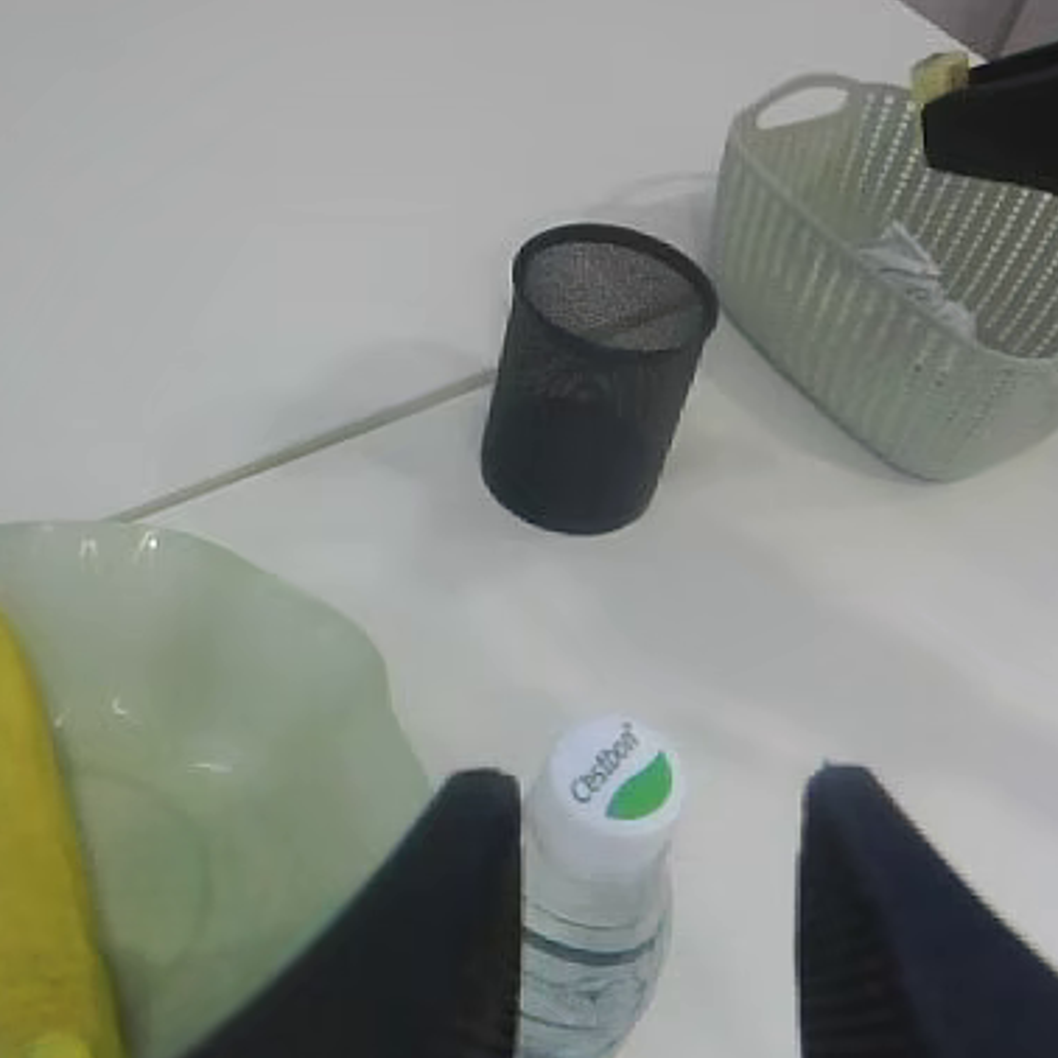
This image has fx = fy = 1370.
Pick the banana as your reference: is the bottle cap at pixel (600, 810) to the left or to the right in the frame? right
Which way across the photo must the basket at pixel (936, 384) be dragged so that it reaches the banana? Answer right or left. left
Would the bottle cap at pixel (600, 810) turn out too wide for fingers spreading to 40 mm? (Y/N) N
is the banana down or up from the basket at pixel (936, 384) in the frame down
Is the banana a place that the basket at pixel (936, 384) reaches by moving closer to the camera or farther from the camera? closer
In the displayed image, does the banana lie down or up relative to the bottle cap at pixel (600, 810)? down
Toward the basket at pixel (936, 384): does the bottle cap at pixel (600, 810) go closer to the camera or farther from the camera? farther
